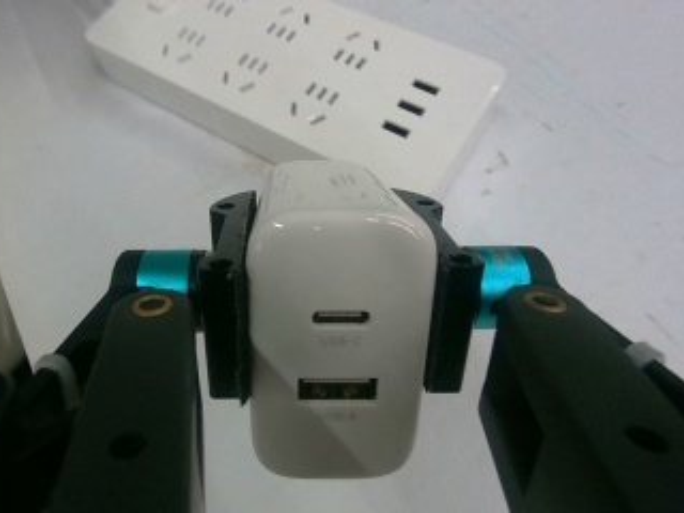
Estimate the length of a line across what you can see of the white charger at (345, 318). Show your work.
Real span: about 3.2 cm
Edge pixels: (251, 318), (428, 318)
Apparent span = 428 - 251 = 177 px
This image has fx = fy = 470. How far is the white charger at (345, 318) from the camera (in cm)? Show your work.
Distance = focal length * real span / apparent span = 470 * 3.2 / 177 = 8.5 cm
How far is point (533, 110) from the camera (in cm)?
24.0
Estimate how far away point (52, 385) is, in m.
0.069
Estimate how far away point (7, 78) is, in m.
0.298
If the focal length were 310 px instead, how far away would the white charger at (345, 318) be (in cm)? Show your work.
Distance = focal length * real span / apparent span = 310 * 3.2 / 177 = 5.6 cm
